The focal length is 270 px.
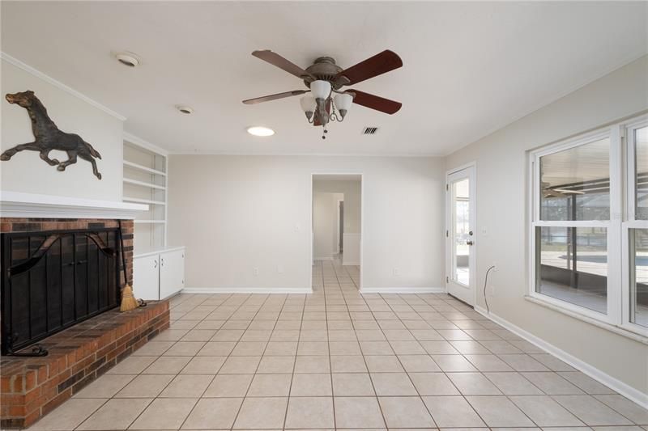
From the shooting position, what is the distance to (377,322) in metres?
3.29

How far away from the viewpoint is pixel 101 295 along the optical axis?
8.43ft

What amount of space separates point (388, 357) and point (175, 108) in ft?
10.5

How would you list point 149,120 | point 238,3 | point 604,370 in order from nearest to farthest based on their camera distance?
1. point 238,3
2. point 604,370
3. point 149,120

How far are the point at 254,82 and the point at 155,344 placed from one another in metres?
2.64

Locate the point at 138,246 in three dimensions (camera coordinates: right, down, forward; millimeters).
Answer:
(-2784, 463, 4008)

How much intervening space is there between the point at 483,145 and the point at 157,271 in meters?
4.78

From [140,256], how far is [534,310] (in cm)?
456

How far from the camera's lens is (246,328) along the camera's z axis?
306cm

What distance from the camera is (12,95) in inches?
75.5

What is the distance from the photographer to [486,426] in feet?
5.35

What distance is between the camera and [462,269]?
4199 millimetres

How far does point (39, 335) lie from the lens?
6.40ft

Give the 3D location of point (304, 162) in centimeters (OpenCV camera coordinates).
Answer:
(-33, -92, 460)

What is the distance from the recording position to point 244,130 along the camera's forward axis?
3381 millimetres

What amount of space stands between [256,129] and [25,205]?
7.01 feet

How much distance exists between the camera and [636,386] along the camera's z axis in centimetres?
185

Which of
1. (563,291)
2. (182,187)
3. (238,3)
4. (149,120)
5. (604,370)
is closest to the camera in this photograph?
(238,3)

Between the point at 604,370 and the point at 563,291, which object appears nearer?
the point at 604,370

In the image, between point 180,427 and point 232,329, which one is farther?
point 232,329

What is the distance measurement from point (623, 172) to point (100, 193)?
455 centimetres

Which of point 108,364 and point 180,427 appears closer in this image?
point 180,427

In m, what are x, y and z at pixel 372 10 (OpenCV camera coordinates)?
(0.26, -1.11, 1.44)
